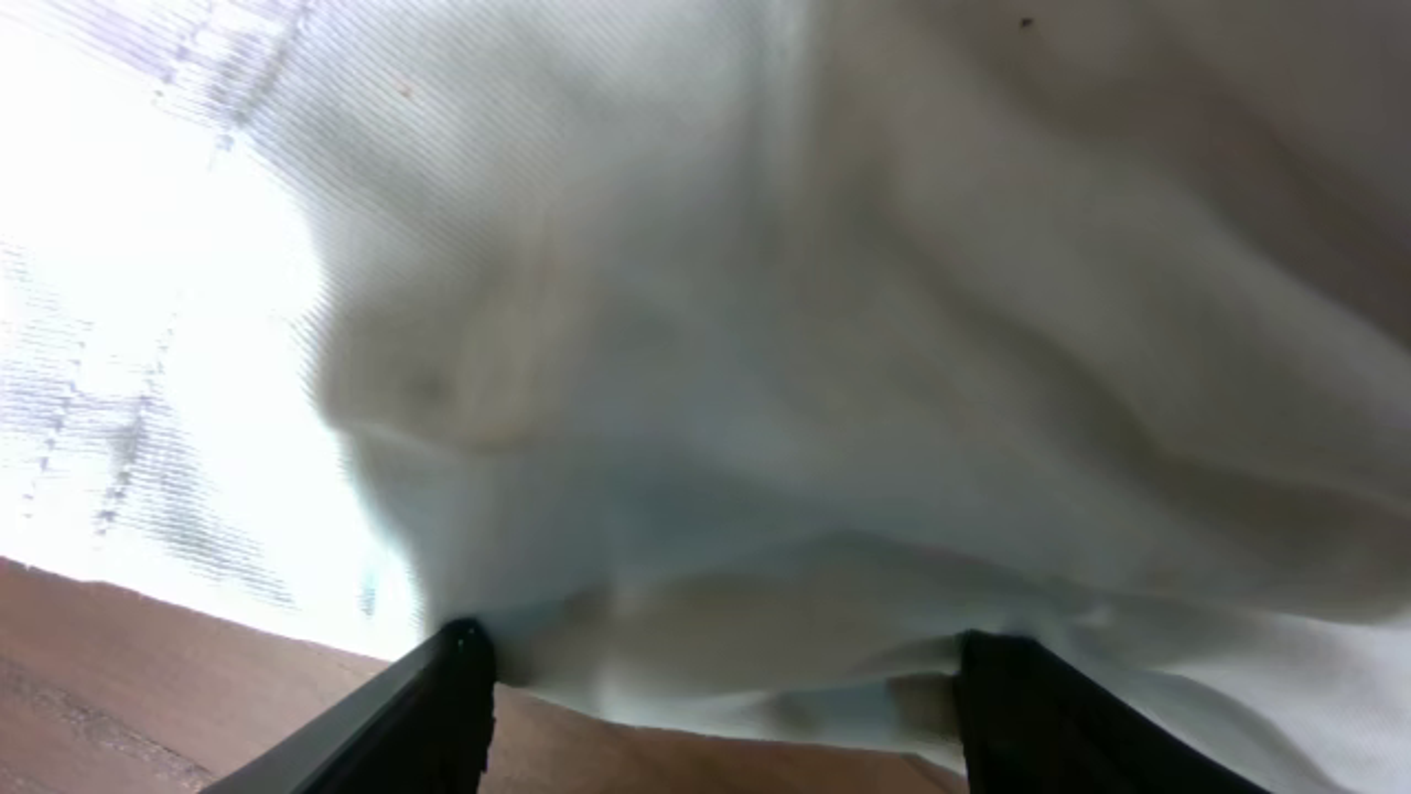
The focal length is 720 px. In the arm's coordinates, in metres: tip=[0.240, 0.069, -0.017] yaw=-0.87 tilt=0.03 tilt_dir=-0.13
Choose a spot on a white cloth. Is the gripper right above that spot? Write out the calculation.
White cloth: at (752, 340)
Where the gripper would land: (704, 648)
Gap right in the picture: about 0.006 m
Gap up in the picture: about 0.044 m
Picture right, in the arm's axes = (cos(yaw), sin(yaw)) = (cos(-0.87), sin(-0.87)) = (0.645, -0.764)
Picture up, in the arm's axes = (-sin(yaw), cos(yaw)) = (0.764, 0.645)
Move = gap right * picture right + gap up * picture up = 0.006 * (0.645, -0.764) + 0.044 * (0.764, 0.645) = (0.037, 0.024) m
Target = tip + move = (0.240, 0.069) + (0.037, 0.024) = (0.277, 0.093) m
Length of the move = sqrt(0.037^2 + 0.024^2) = 0.044 m
Lined up (within 0.02 m)? 0.044 >= 0.02, so no
